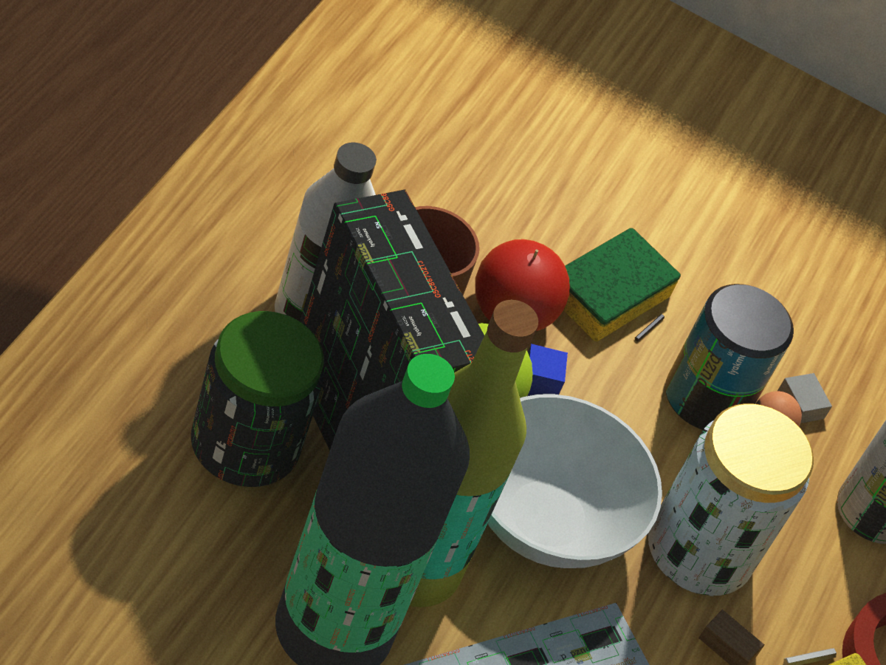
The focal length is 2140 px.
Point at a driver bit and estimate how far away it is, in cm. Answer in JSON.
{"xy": [649, 327], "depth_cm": 180.4}
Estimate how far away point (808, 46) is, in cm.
203.7
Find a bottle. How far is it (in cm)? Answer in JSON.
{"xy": [374, 520], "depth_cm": 137.5}
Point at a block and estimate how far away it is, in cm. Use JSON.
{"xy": [807, 396], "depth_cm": 177.8}
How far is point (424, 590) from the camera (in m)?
1.567
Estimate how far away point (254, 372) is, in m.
1.535
